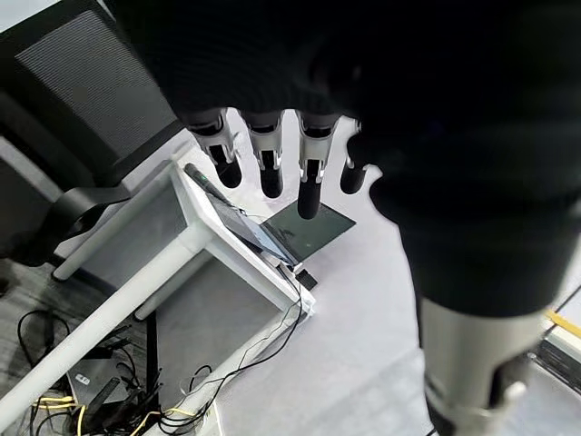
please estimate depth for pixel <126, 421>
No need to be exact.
As far as I can tell, pixel <126, 421> is 75 cm from the camera.

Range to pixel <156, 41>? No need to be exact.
Seen from the camera, pixel <156, 41> lies at a depth of 6 cm.

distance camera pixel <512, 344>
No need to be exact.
The camera is separated from pixel <512, 344> by 8 cm.

